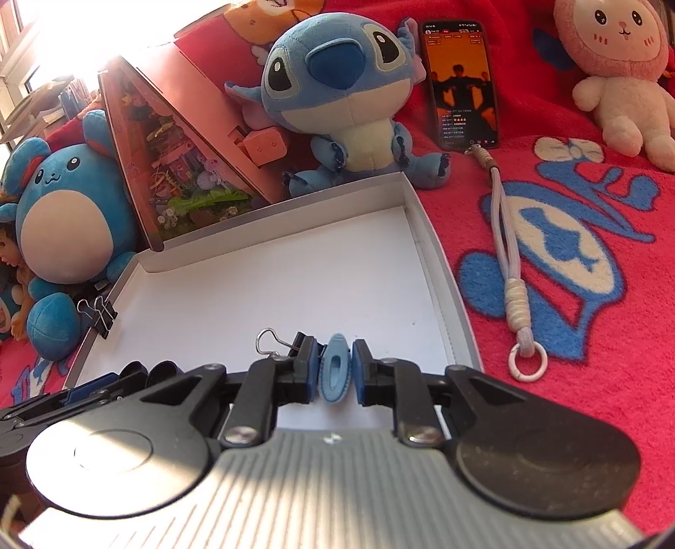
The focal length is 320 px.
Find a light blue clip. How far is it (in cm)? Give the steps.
Location: (336, 362)
Edge pixels: (333, 403), (336, 333)
Size in the image = sqrt((336 - 333)**2 + (403 - 333)**2) = 70 px
Physical size ~ 3.8 cm
Depth = focal length * physical size / size in the image = 320 * 3.8 / 70 = 17.4 cm
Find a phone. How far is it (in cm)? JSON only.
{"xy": [453, 46], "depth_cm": 28.1}
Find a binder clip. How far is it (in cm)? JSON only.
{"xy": [101, 315], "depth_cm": 24.2}
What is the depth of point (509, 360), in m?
0.14
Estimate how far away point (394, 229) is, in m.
0.25
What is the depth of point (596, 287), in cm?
15.3
